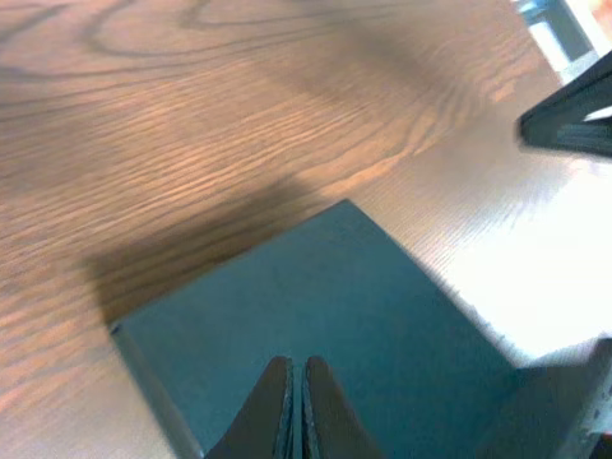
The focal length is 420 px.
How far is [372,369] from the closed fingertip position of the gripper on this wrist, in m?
0.228

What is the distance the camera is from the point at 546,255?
2.064ft

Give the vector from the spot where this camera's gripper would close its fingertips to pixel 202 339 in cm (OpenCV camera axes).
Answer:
(-6.3, 3.6, 16.7)

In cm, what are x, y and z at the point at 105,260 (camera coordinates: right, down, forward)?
(-16.0, 2.5, 32.3)

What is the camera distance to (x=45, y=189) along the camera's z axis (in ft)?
1.036

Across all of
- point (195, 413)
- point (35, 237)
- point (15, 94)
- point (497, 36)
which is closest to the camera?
point (195, 413)

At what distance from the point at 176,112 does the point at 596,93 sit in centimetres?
32.8

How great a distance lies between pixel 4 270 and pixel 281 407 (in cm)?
30.5

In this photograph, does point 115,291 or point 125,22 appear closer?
point 115,291

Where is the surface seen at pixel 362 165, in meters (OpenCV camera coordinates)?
(0.067, -0.076, 0.494)

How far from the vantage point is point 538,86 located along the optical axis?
0.779 m

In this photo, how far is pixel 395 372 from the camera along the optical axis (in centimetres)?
31.1

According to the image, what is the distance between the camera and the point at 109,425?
0.293 m

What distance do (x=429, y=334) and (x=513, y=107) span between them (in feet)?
1.766

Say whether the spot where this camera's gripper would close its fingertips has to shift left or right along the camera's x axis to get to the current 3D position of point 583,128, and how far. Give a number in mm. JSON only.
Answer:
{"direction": "right", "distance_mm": 149}

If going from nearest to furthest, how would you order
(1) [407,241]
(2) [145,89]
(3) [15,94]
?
(3) [15,94], (2) [145,89], (1) [407,241]

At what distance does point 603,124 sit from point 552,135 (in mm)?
30

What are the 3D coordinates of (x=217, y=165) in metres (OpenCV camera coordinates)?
(-0.086, -0.062, 0.397)

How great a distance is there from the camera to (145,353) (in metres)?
0.243

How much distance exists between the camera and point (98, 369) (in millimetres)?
299

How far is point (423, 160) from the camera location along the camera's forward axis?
0.552 meters

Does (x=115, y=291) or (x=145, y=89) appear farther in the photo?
(x=145, y=89)

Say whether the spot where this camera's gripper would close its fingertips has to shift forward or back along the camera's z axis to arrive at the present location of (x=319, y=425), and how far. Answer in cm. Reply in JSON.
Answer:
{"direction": "back", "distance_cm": 3.2}

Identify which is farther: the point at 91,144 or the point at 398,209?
the point at 398,209

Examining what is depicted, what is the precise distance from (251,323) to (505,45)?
74.5cm

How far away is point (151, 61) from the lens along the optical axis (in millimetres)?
394

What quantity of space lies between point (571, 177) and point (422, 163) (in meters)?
0.370
